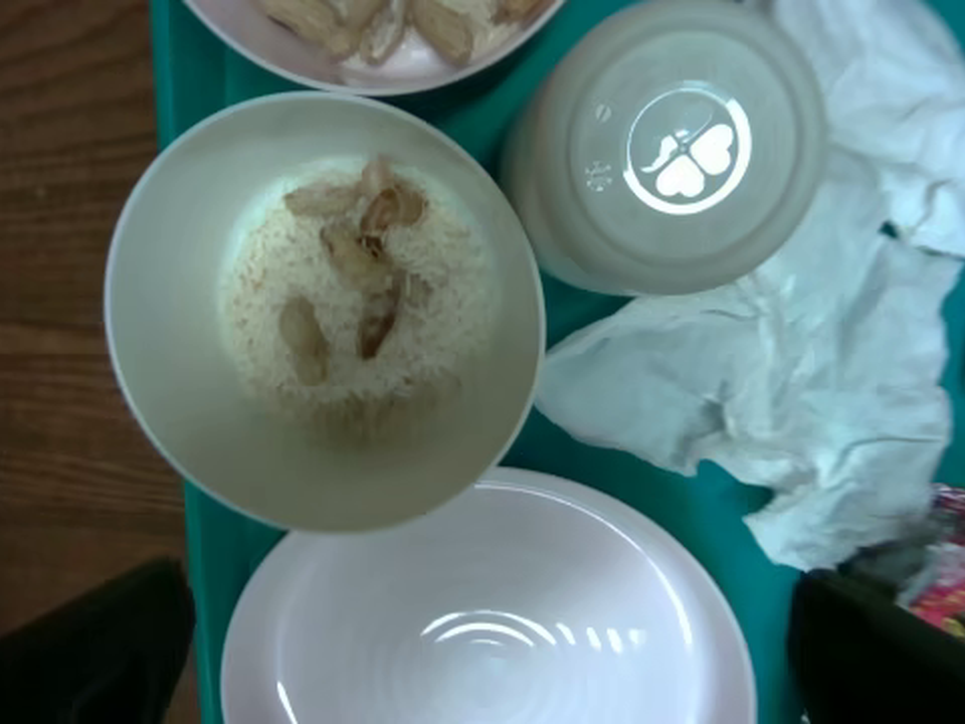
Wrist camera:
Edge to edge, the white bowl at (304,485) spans 11.8 centimeters.
